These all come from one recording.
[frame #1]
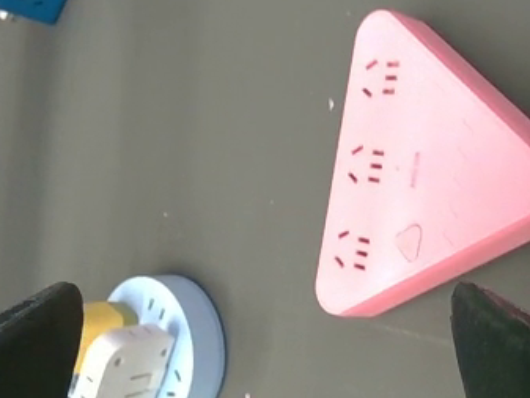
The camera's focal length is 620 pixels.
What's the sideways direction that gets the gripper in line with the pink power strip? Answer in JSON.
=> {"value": "right"}
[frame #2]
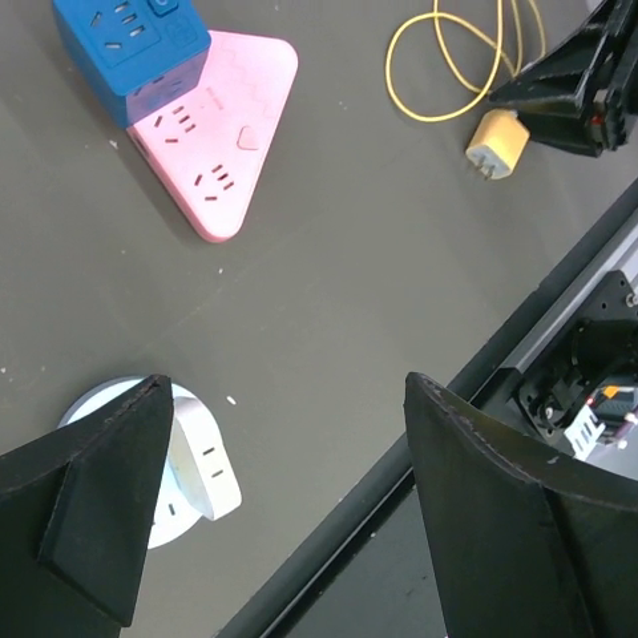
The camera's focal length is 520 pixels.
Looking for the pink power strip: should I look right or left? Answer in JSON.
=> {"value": "left"}
